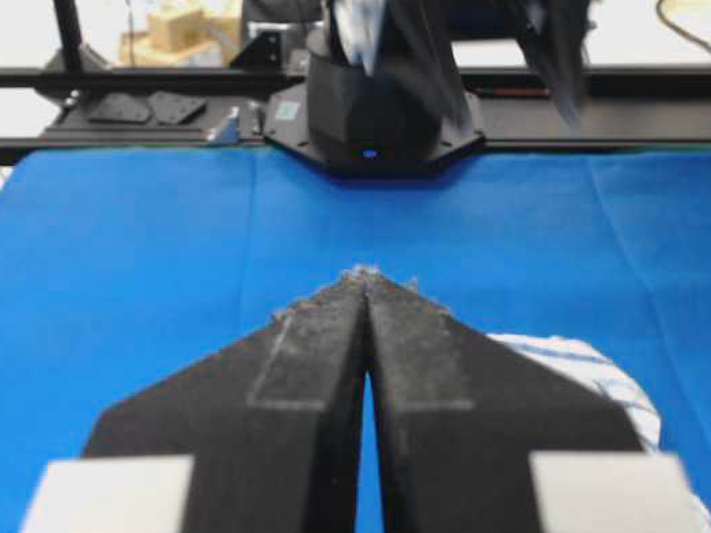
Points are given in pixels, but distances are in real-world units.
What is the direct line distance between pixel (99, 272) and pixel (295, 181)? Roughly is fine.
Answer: Approximately 186 millimetres
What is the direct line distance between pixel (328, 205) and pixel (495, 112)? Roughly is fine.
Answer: Approximately 243 millimetres
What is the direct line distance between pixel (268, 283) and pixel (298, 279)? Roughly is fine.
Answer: Approximately 21 millimetres
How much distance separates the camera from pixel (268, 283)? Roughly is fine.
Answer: Approximately 627 millimetres
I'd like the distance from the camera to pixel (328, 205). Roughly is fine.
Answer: Approximately 713 millimetres
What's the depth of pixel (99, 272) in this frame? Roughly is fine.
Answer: Approximately 643 millimetres
